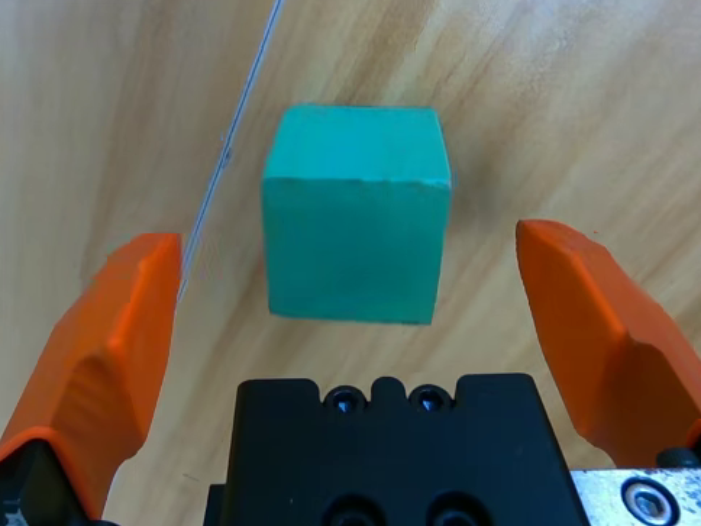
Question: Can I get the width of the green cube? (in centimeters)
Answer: 3.9 cm

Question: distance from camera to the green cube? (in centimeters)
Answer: 11.9 cm

